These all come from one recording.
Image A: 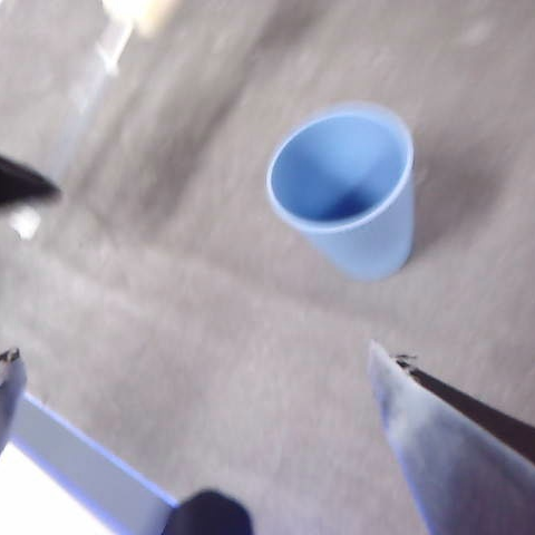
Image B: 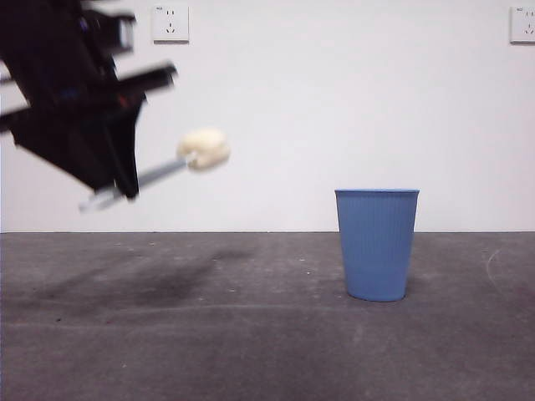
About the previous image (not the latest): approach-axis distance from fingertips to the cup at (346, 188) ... 23.2 centimeters
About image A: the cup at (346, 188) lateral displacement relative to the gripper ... 10.2 centimeters right
